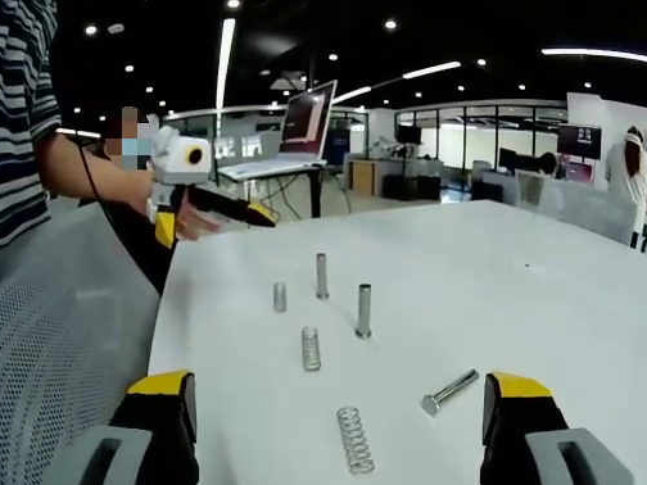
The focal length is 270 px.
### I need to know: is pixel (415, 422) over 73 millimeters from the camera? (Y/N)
Y

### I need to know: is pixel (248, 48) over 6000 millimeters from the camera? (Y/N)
N

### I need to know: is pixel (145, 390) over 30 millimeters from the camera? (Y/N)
Y

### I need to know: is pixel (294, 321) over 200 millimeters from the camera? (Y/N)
Y

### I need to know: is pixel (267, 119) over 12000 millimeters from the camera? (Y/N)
N

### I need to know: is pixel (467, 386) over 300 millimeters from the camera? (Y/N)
N

